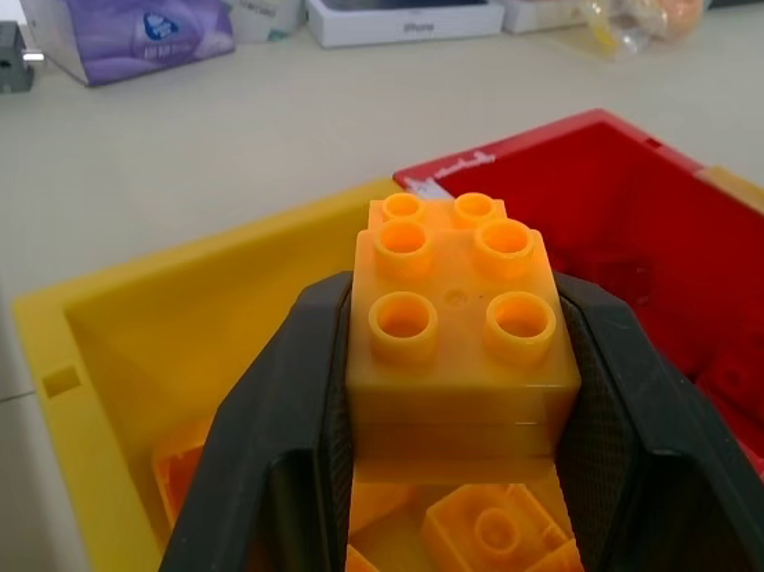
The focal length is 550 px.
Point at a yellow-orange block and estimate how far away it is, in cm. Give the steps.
Location: (486, 527)
Opposite edges: (422, 528), (560, 528)
Size in the image = 560 - 422 = 138 px
Physical size ~ 4.0 cm
Depth = focal length * physical size / size in the image = 550 * 4.0 / 138 = 15.9 cm
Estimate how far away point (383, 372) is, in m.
0.073
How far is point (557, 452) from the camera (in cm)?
7.9
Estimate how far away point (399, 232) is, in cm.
9.0
